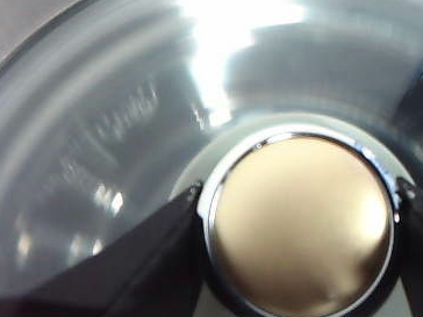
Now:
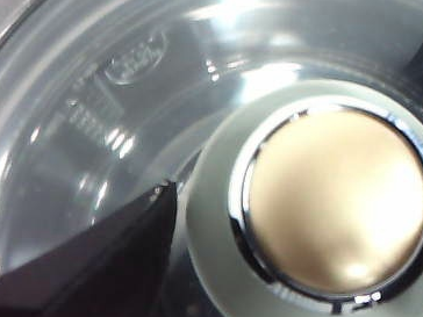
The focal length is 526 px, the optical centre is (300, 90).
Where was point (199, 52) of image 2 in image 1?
[186, 102]
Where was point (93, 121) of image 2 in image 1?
[87, 175]
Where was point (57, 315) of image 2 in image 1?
on the gripper
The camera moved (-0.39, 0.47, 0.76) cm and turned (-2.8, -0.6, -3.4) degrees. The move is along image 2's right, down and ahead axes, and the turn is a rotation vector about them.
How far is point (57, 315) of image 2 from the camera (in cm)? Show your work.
In image 1: it moves with the camera, so can't triangulate
Estimated depth ≈ 7.8 cm
